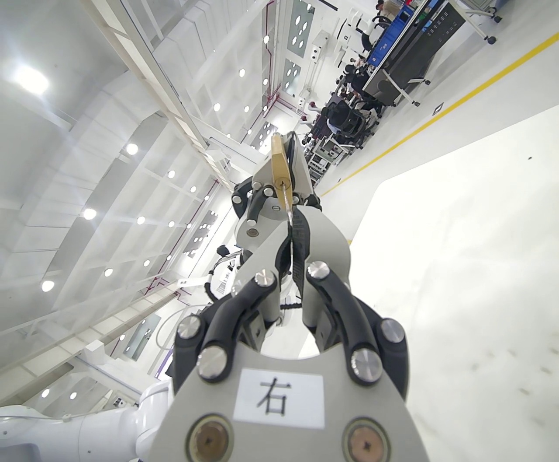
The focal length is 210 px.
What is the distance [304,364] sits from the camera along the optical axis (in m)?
0.062

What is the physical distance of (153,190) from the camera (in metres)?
4.348

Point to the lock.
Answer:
[279, 160]

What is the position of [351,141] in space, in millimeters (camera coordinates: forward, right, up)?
(4068, 1386, 1496)

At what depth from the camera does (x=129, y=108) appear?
297.6 centimetres

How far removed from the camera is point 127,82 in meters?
2.784

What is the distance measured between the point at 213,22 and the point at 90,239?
431.4 centimetres

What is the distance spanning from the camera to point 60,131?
2326 mm

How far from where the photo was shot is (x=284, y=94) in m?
6.477

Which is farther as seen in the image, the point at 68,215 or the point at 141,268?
the point at 141,268

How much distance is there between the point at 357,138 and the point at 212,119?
10.822ft

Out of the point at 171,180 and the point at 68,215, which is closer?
the point at 68,215

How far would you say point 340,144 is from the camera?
13.893ft

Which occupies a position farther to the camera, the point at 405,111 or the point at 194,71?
the point at 194,71

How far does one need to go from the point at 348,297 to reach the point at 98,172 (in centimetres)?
410.1

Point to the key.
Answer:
(286, 201)

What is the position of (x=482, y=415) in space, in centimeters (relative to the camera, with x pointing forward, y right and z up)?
(15.8, 18.0, -17.8)

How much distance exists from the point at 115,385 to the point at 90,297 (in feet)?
5.621

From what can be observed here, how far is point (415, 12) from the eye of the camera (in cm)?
165.6
